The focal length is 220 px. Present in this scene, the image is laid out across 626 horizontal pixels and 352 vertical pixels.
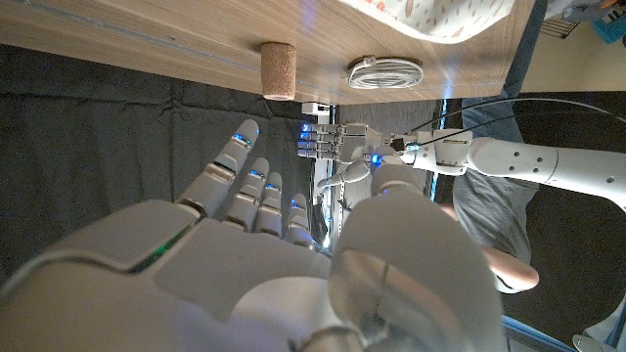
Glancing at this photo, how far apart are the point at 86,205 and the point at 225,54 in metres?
0.571

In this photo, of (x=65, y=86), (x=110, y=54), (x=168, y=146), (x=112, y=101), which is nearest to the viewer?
(x=110, y=54)

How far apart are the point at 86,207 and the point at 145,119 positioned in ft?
0.901

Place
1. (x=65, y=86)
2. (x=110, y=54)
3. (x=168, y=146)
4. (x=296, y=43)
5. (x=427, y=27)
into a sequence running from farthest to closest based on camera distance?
(x=168, y=146) → (x=65, y=86) → (x=110, y=54) → (x=296, y=43) → (x=427, y=27)

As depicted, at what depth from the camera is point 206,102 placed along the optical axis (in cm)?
77.3

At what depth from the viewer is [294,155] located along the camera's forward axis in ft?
3.966

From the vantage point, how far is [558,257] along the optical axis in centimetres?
139.6

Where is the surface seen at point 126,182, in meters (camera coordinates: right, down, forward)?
(-0.553, 0.003, 0.657)

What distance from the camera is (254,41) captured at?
35.3 centimetres

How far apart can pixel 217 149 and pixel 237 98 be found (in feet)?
0.662

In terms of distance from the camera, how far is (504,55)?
390mm

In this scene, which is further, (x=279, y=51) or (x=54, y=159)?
(x=54, y=159)

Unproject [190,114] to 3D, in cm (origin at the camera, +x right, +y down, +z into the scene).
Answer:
(-40.6, -21.0, 74.3)

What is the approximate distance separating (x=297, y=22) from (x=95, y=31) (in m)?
0.319

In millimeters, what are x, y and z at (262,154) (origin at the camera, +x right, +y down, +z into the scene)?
(-220, -120, 1031)

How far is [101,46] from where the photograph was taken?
390mm

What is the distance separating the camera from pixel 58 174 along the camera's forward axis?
545 mm

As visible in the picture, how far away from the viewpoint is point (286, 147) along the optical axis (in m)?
1.142

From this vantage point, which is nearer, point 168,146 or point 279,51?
point 279,51

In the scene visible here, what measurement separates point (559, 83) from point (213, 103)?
2.674 meters

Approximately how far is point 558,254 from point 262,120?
1980 mm

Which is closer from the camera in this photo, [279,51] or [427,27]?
[427,27]

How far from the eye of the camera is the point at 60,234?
0.577 m
